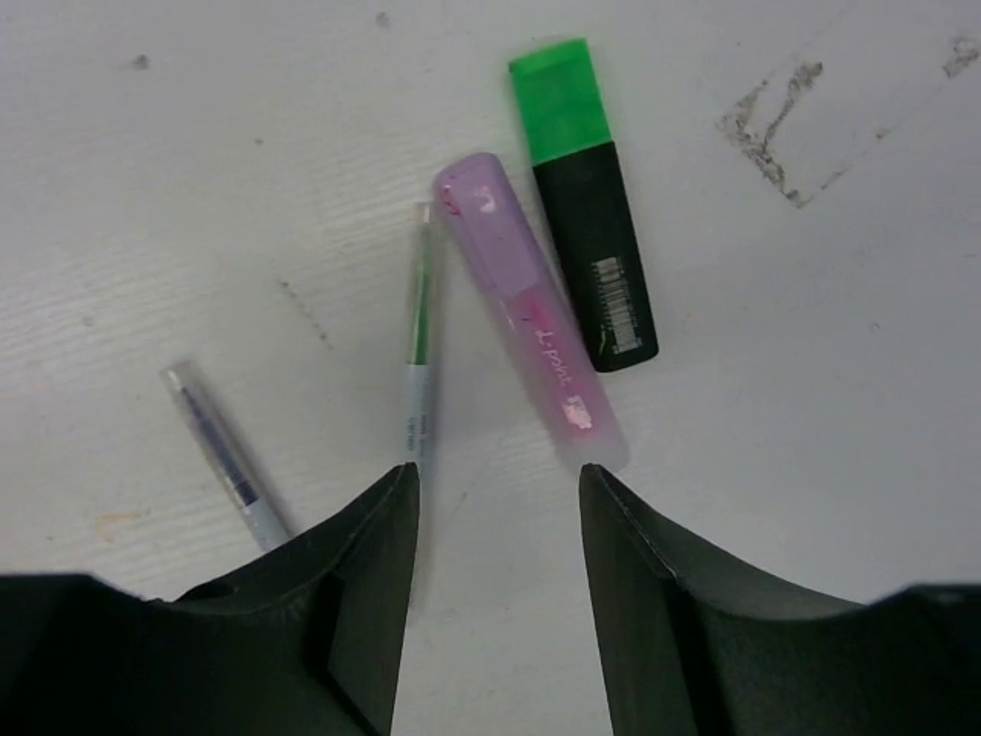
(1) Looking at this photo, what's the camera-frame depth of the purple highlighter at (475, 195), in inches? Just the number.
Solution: 7.4
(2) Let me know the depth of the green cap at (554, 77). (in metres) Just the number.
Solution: 0.184
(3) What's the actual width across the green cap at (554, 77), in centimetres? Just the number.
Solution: 2.5
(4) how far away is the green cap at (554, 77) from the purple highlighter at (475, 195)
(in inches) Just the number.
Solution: 1.7
